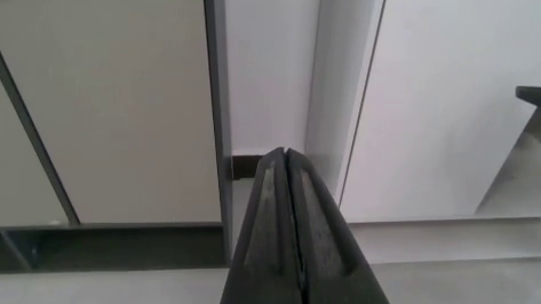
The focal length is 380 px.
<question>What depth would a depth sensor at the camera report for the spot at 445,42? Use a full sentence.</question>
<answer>The image puts the spot at 445,42 at a depth of 0.342 m.</answer>
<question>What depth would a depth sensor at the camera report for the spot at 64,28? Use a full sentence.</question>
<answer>The image puts the spot at 64,28 at a depth of 0.303 m.</answer>
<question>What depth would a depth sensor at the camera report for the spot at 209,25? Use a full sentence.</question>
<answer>The image puts the spot at 209,25 at a depth of 0.309 m.</answer>
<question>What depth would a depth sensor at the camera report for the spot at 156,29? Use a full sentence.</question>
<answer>The image puts the spot at 156,29 at a depth of 0.308 m.</answer>
